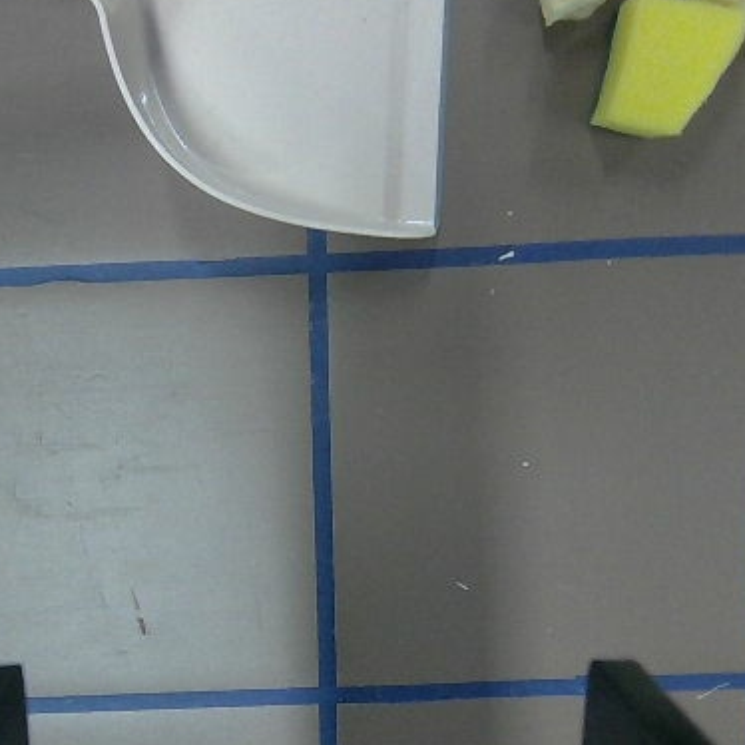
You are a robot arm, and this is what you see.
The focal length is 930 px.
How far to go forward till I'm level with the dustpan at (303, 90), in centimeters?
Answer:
34.4
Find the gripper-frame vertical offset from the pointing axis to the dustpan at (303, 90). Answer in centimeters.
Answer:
up: 14.9
